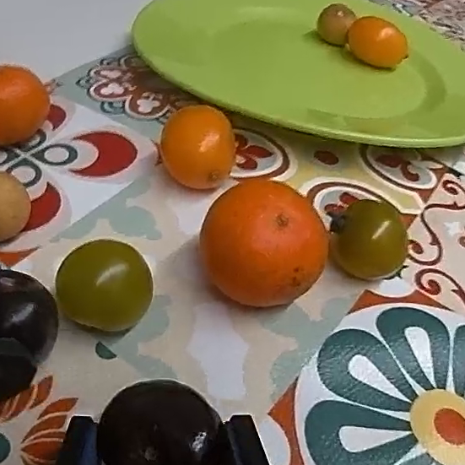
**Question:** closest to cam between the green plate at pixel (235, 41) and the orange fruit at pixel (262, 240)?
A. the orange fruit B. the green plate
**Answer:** A.

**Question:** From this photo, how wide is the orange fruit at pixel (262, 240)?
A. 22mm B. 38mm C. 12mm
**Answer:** B.

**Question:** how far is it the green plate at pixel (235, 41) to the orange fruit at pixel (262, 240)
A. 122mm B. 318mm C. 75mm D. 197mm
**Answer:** D.

